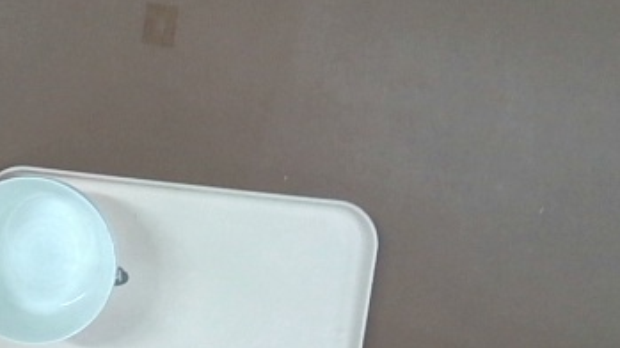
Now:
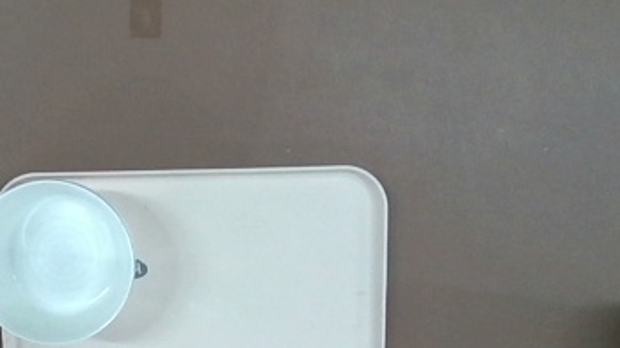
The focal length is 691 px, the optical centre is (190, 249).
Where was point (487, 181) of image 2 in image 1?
[479, 235]
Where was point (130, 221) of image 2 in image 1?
[117, 227]
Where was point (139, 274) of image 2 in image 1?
[119, 282]
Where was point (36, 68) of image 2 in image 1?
[42, 60]
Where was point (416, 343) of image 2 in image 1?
out of view
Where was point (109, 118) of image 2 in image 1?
[109, 120]
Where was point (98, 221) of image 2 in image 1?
[85, 223]
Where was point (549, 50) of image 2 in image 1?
[558, 113]
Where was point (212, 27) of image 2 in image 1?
[225, 43]
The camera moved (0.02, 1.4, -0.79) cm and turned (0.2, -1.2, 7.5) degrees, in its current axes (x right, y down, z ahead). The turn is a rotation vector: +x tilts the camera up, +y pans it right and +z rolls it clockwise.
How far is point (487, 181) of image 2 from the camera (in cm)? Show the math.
Same point in image 1: (479, 235)
Lens distortion: small
Corrected for the turn = (479, 235) rotated by (-0.2, 1.2, -7.5) degrees = (492, 198)
Parallax in y = 198 − 181 = 17 px
Pixels from centre = 198 − 249 = -51 px
Depth = (focal length × move down − pixels from centre × move ahead) / parallax = (691 × 1.4 − (-51) × (-0.79)) / 17 = (967.4 − 40.29) / 17 = 927.11 / 17 = 54.5 cm
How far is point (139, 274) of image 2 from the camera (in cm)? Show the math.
Same point in image 1: (119, 282)
Lens distortion: small
Corrected for the turn = (119, 282) rotated by (-0.2, 1.2, -7.5) degrees = (139, 292)
Parallax in y = 292 − 274 = 18 px
Pixels from centre = 292 − 249 = 43 px
Depth = (focal length × move down − pixels from centre × move ahead) / parallax = (691 × 1.4 − 43 × (-0.79)) / 18 = (967.4 − (-33.97)) / 18 = 1001.37 / 18 = 55.6 cm
